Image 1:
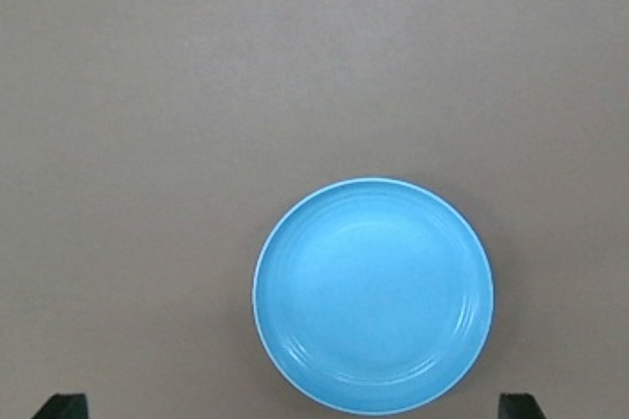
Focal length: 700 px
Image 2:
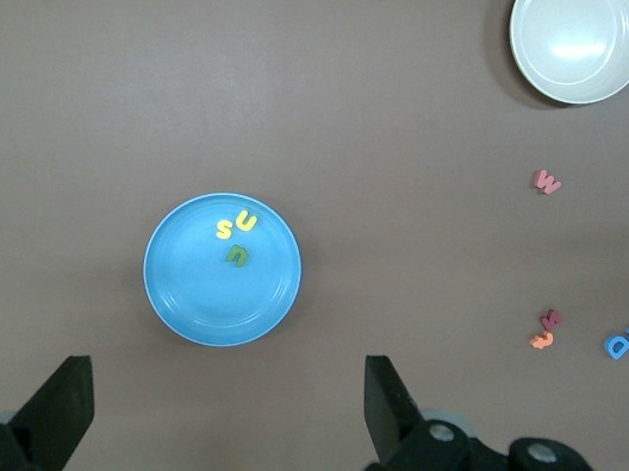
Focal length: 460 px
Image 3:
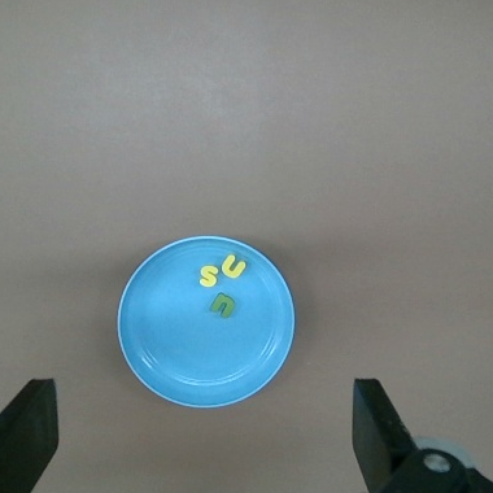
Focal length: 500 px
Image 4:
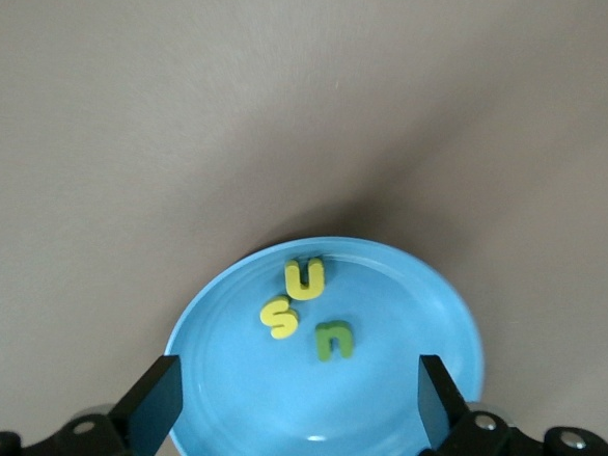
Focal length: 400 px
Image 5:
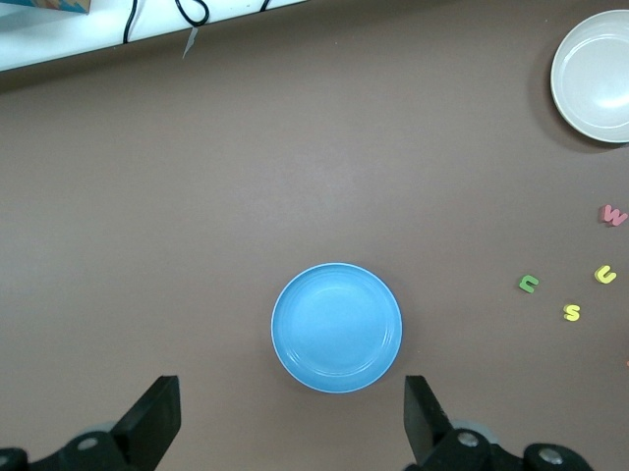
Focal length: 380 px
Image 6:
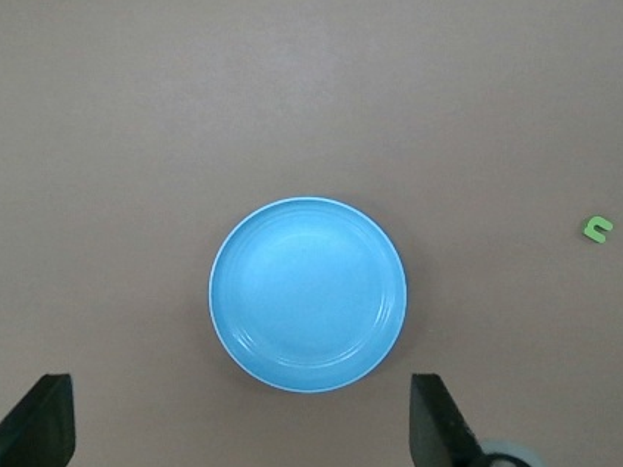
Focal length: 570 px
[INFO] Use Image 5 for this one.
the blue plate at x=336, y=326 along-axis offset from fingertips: 419 millimeters
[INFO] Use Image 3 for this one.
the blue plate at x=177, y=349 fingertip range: 437 millimeters
